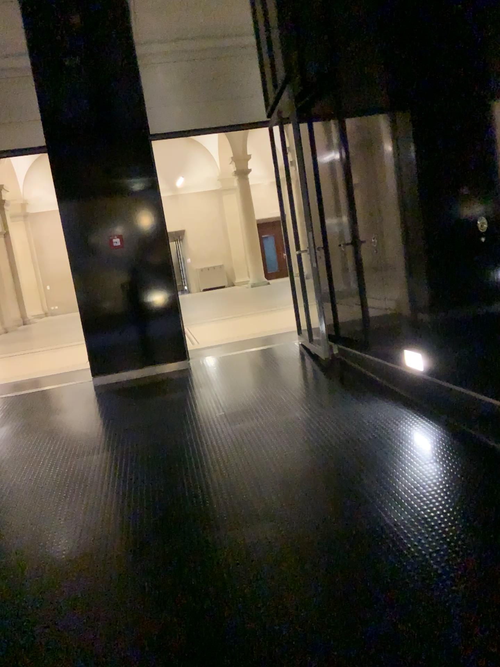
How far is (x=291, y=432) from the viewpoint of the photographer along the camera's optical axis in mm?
3691

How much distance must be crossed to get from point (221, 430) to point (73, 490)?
3.52ft

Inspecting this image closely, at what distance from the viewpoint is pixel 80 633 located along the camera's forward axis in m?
2.11

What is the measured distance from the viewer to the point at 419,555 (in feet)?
7.45

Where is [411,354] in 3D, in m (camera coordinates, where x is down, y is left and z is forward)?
(0.20, -1.17, 3.97)

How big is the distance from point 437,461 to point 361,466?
43 cm

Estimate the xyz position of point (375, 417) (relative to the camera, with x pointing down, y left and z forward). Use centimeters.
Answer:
(62, -86, 379)

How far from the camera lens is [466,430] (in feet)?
11.4

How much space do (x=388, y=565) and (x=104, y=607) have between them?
3.81 feet

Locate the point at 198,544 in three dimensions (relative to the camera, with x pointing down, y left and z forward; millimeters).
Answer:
(1020, 238, 2590)

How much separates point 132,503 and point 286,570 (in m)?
1.14

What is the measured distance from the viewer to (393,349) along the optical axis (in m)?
4.07

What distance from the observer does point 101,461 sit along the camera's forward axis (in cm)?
368

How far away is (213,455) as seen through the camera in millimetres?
3541

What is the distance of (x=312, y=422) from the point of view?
381 centimetres

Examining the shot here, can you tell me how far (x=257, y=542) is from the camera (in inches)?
101
